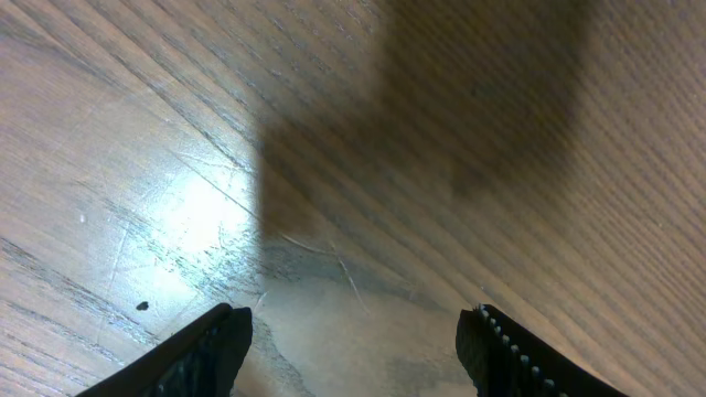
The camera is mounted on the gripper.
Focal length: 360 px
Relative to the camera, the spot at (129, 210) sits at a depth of 12.2 centimeters.
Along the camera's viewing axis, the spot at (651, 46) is 12.7 centimeters out.
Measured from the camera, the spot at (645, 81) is 13.0 centimeters away.
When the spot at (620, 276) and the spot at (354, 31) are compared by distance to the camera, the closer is the spot at (354, 31).
